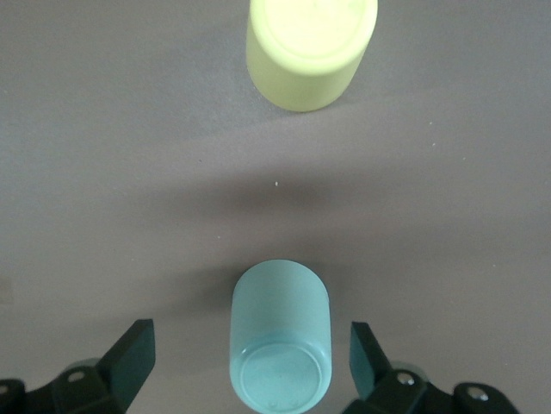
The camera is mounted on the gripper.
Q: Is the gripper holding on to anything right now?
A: No, its fingers are open and it isn't holding anything.
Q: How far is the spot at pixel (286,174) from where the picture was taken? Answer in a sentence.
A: The distance from the camera to the spot at pixel (286,174) is 0.239 meters.
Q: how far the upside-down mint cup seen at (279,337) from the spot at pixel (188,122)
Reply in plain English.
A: Straight-line distance, the upside-down mint cup seen at (279,337) to the spot at pixel (188,122): 0.154 meters.
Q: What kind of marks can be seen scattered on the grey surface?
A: Small white specks
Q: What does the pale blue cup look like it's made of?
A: It looks like it's made of plastic.
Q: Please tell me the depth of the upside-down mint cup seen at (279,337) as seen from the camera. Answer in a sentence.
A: In camera coordinates, the upside-down mint cup seen at (279,337) has a depth of 0.177 meters.
